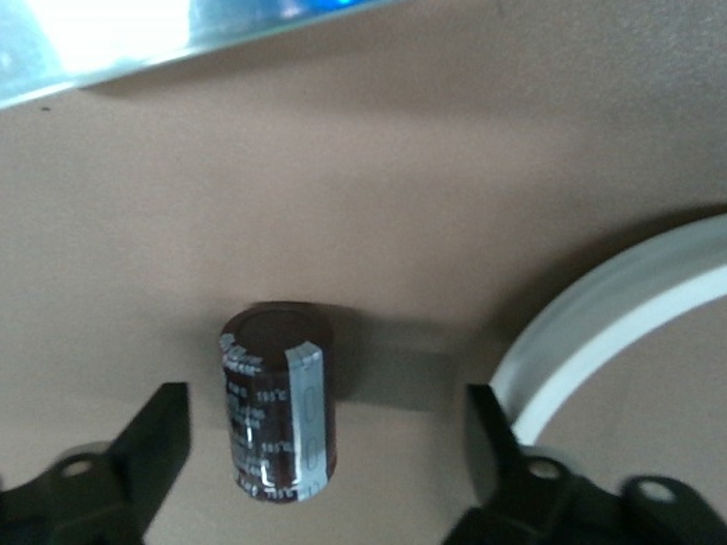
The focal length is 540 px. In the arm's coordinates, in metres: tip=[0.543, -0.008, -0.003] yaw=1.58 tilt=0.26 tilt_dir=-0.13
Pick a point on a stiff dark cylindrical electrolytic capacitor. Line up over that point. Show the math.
Stiff dark cylindrical electrolytic capacitor: at (276, 399)
Spot straight below the gripper: (326, 420)
Error right in the picture ≈ -0.009 m
Error up in the picture ≈ 0.028 m
Picture right, in the arm's axes = (cos(yaw), sin(yaw)) = (cos(1.58), sin(1.58)) = (-0.009, 1.000)
Picture up, in the arm's axes = (-sin(yaw), cos(yaw)) = (-1.000, -0.009)
Move = error right × picture right + error up × picture up = -0.009 × (-0.009, 1.000) + 0.028 × (-1.000, -0.009) = (-0.028, -0.009) m
New position = tip + move = (0.543, -0.008) + (-0.028, -0.009) = (0.515, -0.017) m
Distance to move = √((-0.028)² + (-0.009)²) = 0.029 m
Lined up before the move (within 0.02 m)? 0.029 ≥ 0.02, so no
